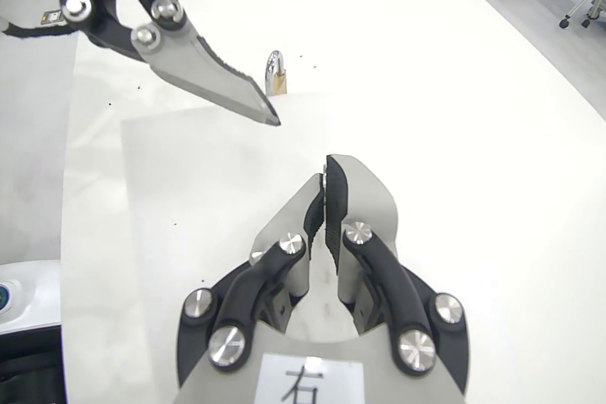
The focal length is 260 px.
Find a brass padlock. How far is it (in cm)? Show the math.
Position in the image: (276, 75)
Edges: (276, 50), (276, 95)
Apparent span = 95 - 50 = 45 px
Physical span ≈ 3.8 cm
Distance = focal length × physical span / apparent span = 260 × 3.8 / 45 = 22.0 cm
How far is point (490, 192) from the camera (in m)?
0.234
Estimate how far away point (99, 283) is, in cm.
17.4
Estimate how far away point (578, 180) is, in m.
0.250
